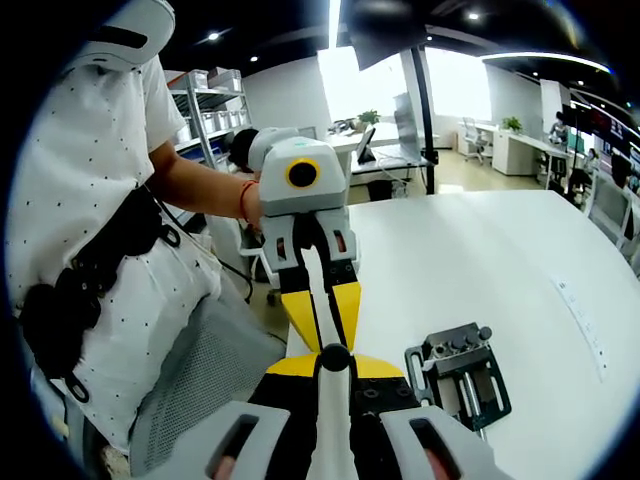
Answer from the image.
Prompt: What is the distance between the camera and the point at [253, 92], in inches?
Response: About 127.7 in

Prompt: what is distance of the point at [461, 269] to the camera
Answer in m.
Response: About 0.376 m

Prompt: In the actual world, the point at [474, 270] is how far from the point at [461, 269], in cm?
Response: About 3.1 cm

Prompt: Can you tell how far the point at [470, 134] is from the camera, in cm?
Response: About 284.4 cm

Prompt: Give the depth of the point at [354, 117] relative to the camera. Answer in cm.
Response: About 357.5 cm

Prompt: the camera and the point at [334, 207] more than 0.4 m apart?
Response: Nope

